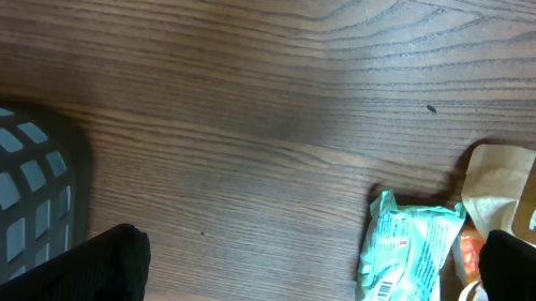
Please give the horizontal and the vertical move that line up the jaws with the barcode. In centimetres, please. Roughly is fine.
6 centimeters right / 18 centimeters down

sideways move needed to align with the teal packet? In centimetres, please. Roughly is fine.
8 centimeters right

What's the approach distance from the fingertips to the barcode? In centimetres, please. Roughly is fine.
13 centimeters

